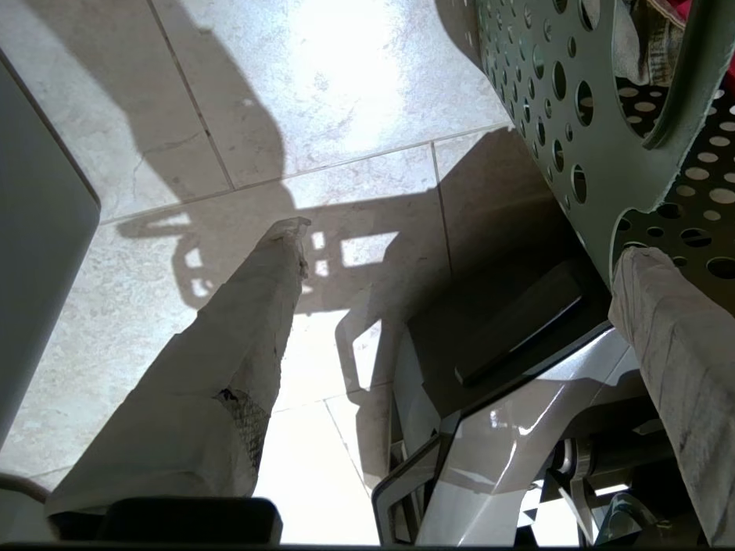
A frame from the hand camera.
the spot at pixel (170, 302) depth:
0.656 m
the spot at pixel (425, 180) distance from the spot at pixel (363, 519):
0.686 m
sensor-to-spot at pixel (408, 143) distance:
0.553 m
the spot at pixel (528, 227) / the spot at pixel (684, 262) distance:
0.325 m
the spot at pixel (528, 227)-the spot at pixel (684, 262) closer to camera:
The spot at pixel (684, 262)
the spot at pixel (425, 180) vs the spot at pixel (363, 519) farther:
The spot at pixel (363, 519)
